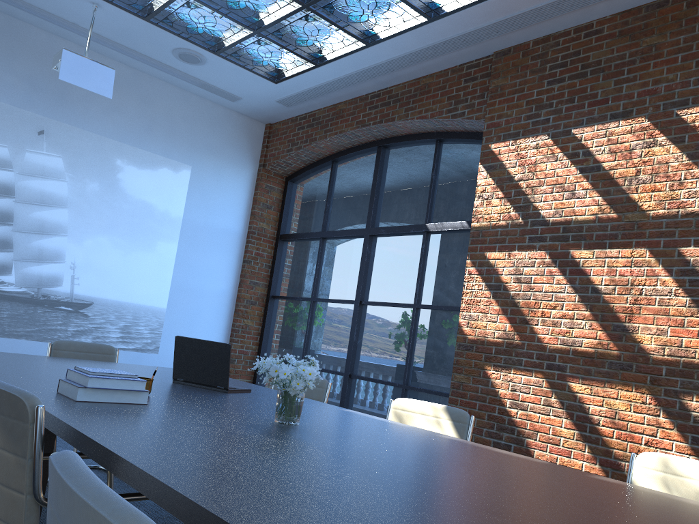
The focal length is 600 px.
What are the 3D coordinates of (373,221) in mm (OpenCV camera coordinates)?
(279, -746, 6967)

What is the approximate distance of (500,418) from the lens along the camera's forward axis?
188 inches

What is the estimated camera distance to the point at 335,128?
7.10 meters

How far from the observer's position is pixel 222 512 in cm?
121

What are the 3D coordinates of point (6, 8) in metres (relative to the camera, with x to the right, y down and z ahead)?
(-3.42, -2.77, 6.03)

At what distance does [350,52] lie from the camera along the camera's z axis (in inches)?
233

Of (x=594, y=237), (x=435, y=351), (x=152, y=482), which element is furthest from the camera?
(x=435, y=351)

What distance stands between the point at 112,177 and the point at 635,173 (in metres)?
5.42

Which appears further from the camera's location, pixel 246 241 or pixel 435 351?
pixel 246 241

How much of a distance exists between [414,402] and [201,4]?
4110 mm

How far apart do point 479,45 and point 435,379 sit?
313cm

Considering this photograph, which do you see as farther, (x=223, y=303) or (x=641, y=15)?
(x=223, y=303)

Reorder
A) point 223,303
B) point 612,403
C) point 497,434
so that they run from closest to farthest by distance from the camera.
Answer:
point 612,403 → point 497,434 → point 223,303

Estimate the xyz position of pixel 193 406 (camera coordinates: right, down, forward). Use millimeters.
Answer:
(-690, 535, 2677)

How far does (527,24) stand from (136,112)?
448 centimetres

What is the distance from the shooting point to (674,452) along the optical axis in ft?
12.5

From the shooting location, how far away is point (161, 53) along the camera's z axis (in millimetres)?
6533

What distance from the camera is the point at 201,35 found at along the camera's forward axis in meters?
6.02

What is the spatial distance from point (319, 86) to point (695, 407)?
16.1 ft

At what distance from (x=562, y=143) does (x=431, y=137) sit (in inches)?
74.5

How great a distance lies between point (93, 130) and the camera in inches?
266

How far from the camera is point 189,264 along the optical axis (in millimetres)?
7555

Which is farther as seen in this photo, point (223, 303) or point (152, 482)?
point (223, 303)
